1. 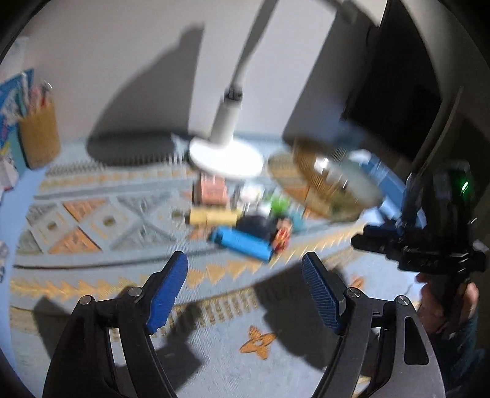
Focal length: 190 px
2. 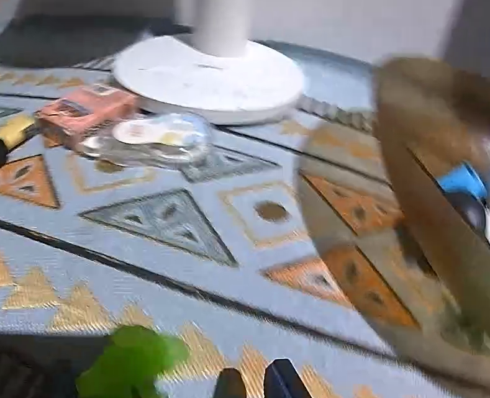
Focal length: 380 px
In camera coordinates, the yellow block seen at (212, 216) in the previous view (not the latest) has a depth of 0.256 meters.
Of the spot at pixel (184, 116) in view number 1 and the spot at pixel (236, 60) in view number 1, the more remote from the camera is the spot at pixel (184, 116) in view number 1.
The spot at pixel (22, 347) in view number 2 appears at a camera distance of 0.125 meters.
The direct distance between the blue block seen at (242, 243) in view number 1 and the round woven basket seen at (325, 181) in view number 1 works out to 0.195 meters.
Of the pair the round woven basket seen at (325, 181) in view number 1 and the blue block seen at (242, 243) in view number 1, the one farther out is the round woven basket.
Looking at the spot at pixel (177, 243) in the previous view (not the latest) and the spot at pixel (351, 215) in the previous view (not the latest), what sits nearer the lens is the spot at pixel (177, 243) in the previous view (not the latest).
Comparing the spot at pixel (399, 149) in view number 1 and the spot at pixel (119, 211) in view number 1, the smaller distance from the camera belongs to the spot at pixel (119, 211) in view number 1.
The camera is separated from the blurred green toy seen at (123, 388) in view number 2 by 0.119 meters.
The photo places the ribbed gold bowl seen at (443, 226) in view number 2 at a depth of 0.134 meters.
